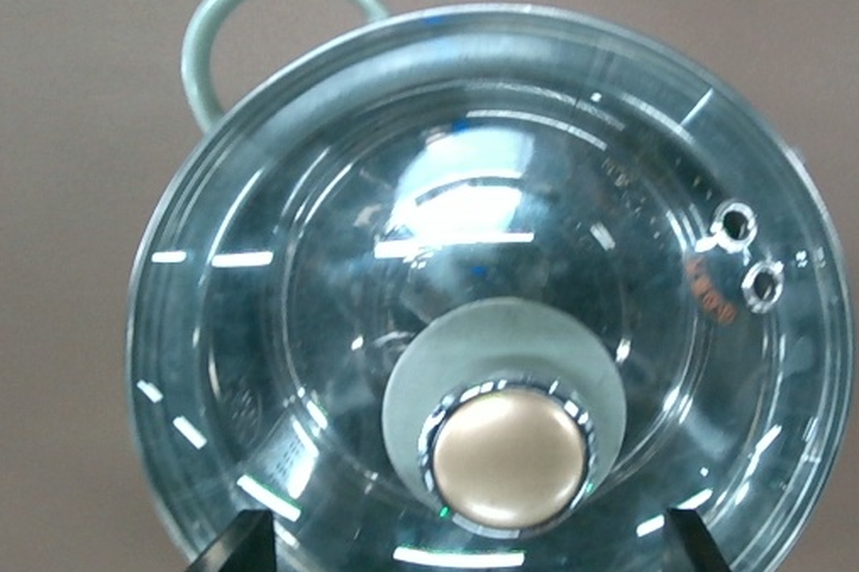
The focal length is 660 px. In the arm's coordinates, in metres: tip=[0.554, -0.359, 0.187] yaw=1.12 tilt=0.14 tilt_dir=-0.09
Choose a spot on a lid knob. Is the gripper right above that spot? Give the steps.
Lid knob: pixel (509, 457)
Going straight down, the gripper lands at: (470, 519)
Error right in the picture ≈ 0.011 m
Error up in the picture ≈ 0.016 m
Picture right, in the arm's axes = (cos(yaw), sin(yaw)) = (cos(1.12), sin(1.12)) = (0.436, 0.900)
Picture up, in the arm's axes = (-sin(yaw), cos(yaw)) = (-0.900, 0.436)
Move = error right × picture right + error up × picture up = 0.011 × (0.436, 0.900) + 0.016 × (-0.900, 0.436) = (-0.010, 0.017) m
Goal = tip + move = (0.554, -0.359) + (-0.010, 0.017) = (0.544, -0.342) m
Length of the move = √((-0.010)² + 0.017²) = 0.01972 m
Lined up (within 0.02 m)? 0.01972 < 0.02, so yes
